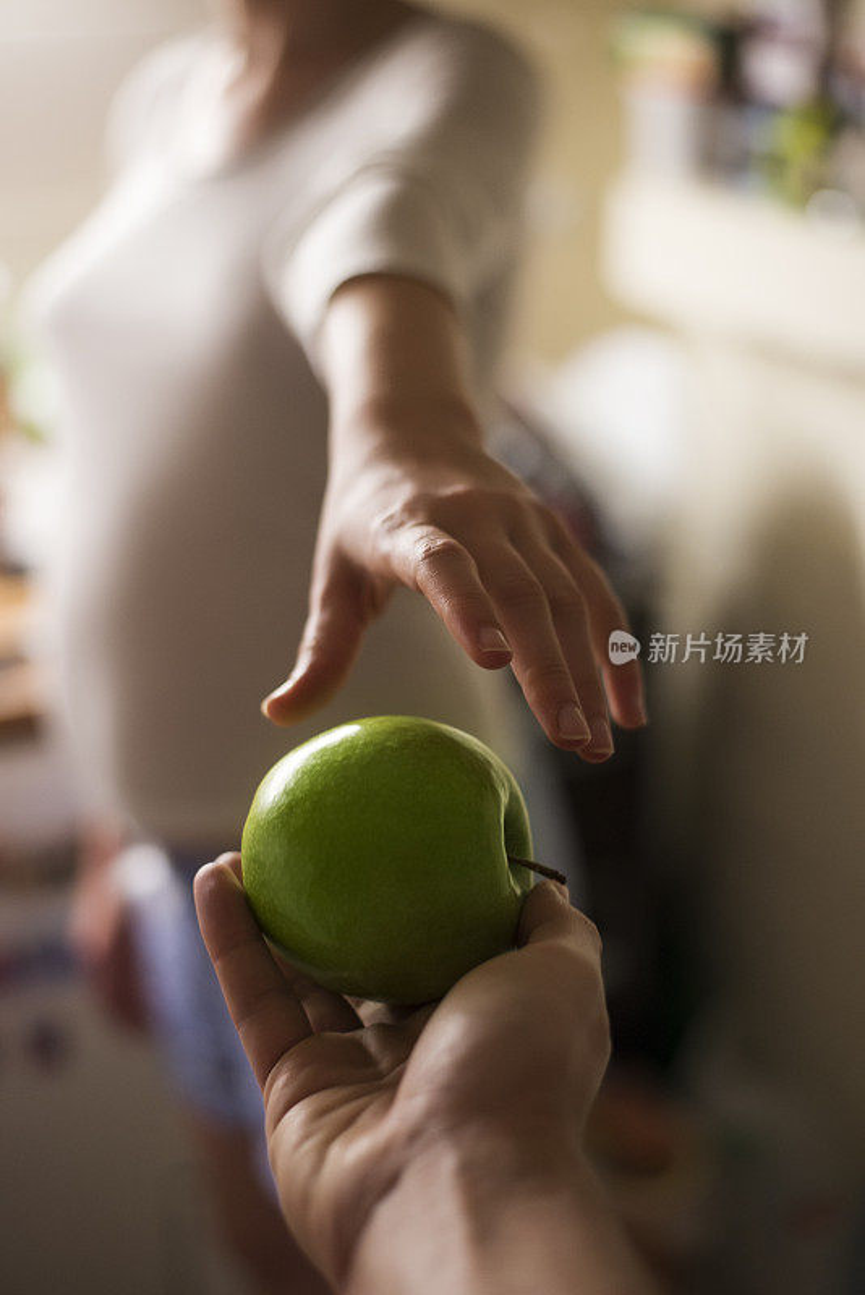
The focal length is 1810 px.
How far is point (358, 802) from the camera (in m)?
0.859
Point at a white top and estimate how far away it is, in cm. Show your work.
Position in the image: (255, 410)
Opposite edges: (138, 824), (410, 21)
Size in the image = √((410 − 138)² + (824 − 21)²) = 848 px
Actual size ≈ 55.0 cm
Depth = focal length × actual size / size in the image = 1810 × 55.0 / 848 = 117.4 cm
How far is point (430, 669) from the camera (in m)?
1.101
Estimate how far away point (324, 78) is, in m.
1.211
